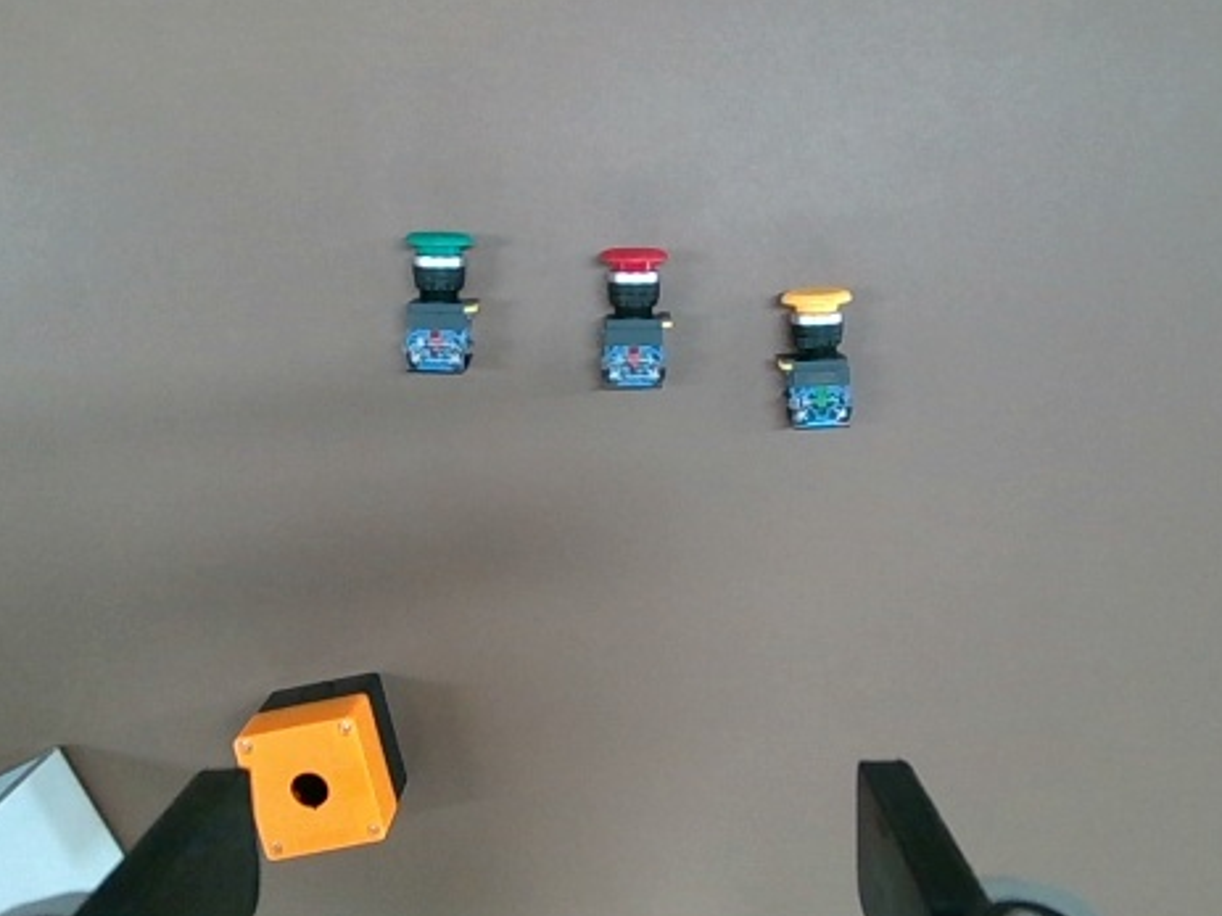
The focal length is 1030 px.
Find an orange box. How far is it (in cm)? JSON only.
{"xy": [320, 751], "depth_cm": 57.5}
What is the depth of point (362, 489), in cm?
61.3
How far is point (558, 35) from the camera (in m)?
0.567
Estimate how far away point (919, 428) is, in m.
0.605
